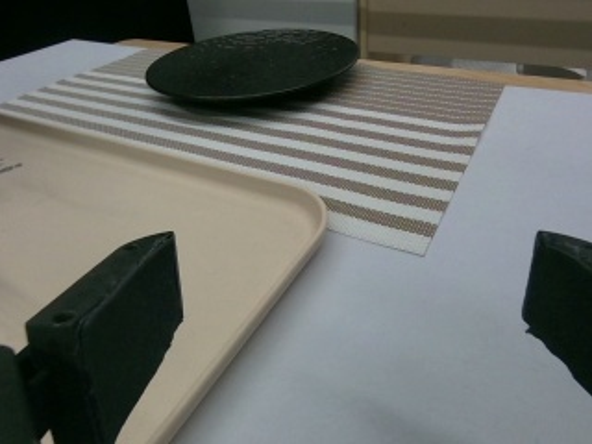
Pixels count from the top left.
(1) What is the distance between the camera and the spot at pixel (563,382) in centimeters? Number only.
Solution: 13.8
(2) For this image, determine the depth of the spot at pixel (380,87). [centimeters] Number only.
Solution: 36.6
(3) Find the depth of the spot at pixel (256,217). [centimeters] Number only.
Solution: 22.8
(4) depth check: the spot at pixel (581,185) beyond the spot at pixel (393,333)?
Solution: yes
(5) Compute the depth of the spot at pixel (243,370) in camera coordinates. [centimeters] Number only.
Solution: 15.7
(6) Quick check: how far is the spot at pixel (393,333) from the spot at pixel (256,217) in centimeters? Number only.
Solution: 10.2
